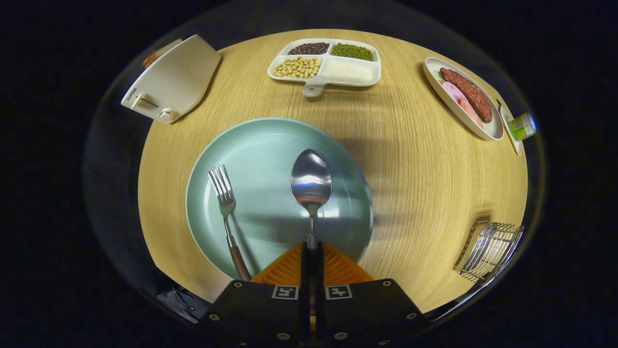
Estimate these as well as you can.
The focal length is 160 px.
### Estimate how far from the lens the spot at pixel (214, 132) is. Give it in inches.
about 7.7 inches

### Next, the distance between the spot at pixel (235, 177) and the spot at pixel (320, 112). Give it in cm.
about 13.5 centimetres

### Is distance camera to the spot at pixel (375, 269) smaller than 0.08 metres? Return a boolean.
false

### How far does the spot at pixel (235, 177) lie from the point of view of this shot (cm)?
about 17.1 centimetres

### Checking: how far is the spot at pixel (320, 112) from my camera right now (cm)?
about 17.8 centimetres

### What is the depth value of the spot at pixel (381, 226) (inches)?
about 6.4 inches

